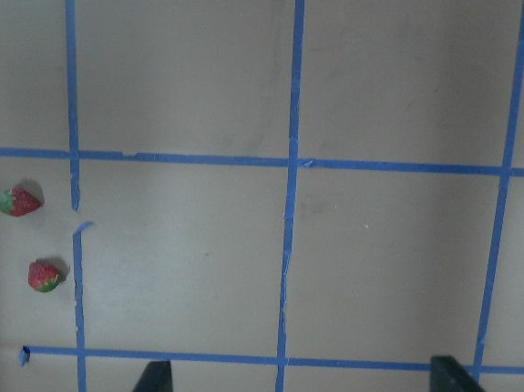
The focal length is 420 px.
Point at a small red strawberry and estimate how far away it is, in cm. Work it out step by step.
Position in the image: (16, 203)
Endpoints: (15, 215), (24, 190)
Size in pixels = √((24 − 15)² + (215 − 190)²) = 27 px
Actual size ≈ 2.9 cm
Depth = focal length × actual size / size in pixels = 420 × 2.9 / 27 = 45.1 cm
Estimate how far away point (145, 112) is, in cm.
46.4
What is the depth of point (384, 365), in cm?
51.1
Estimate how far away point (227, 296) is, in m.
0.50
